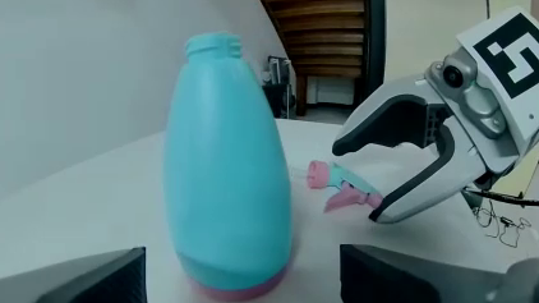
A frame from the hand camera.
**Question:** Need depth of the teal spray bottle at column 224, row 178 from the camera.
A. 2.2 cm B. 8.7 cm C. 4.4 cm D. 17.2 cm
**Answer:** B. 8.7 cm

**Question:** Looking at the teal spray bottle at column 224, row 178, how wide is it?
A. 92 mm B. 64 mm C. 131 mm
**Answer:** B. 64 mm

